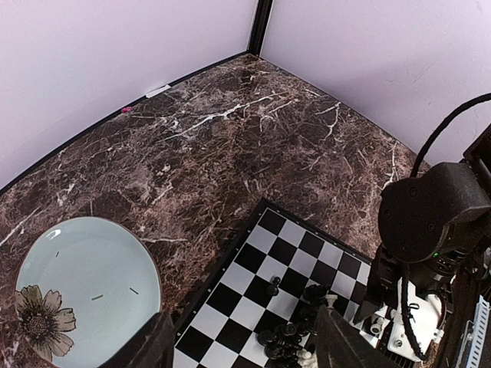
Q: Exercise: find the lateral displacement from the fingertips to the round pale green flower-print plate @ (x=87, y=287).
A) right 0.19 m
B) left 0.19 m
A: B)
Q: What's the distance to the round pale green flower-print plate @ (x=87, y=287) from the camera position?
A) 0.14 m
B) 0.19 m
C) 0.27 m
A: C)
